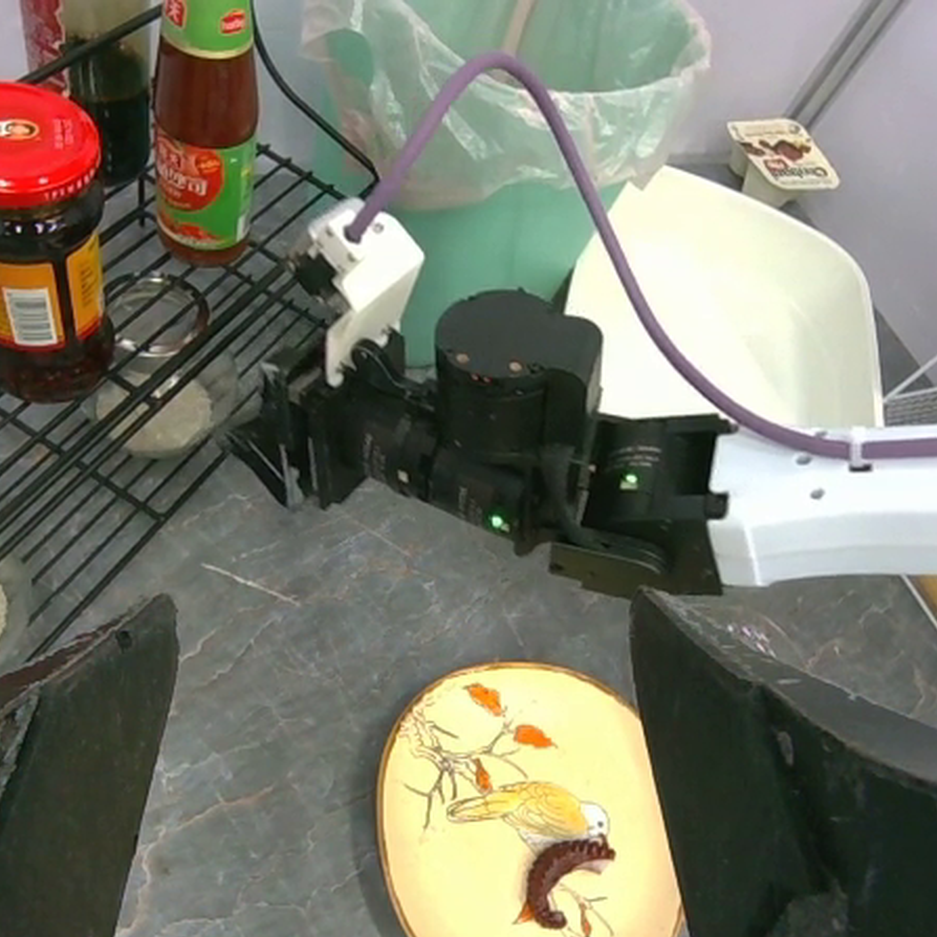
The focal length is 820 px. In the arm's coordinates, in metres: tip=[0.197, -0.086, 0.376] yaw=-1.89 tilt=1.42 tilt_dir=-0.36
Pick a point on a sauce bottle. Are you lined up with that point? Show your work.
Sauce bottle: pixel (206, 110)
Where the gripper would land, going straight down: (254, 879)
Gap right in the picture ≈ -0.069 m
Gap up in the picture ≈ 0.310 m
Picture right, in the arm's axes = (cos(yaw), sin(yaw)) = (cos(-1.89), sin(-1.89)) = (-0.314, -0.949)
Picture up, in the arm's axes = (-sin(yaw), cos(yaw)) = (0.949, -0.314)
Move = gap right × picture right + gap up × picture up = -0.069 × (-0.314, -0.949) + 0.310 × (0.949, -0.314) = (0.316, -0.032) m
Goal = tip + move = (0.197, -0.086) + (0.316, -0.032) = (0.513, -0.118) m
Distance to move = √(0.316² + (-0.032)²) = 0.318 m
Lined up (within 0.02 m)? 0.318 ≥ 0.02, so no
